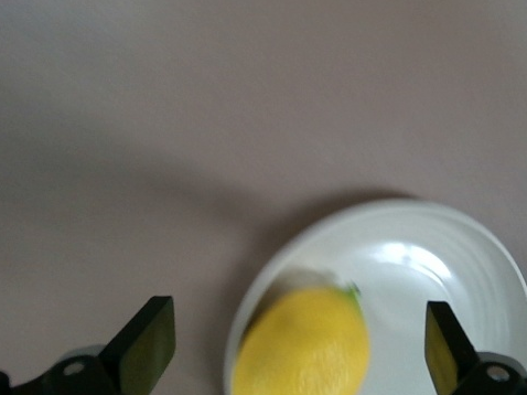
Q: the move, not forward, that aims the claw at the lemon? No need to be exact. Say it as you would aloud.
A: four millimetres left and fifty millimetres down
Q: What is the forward (approach-axis) distance from the jaw tips to the lemon? No need to be exact. Say it as you would aloud.
A: fifty-three millimetres
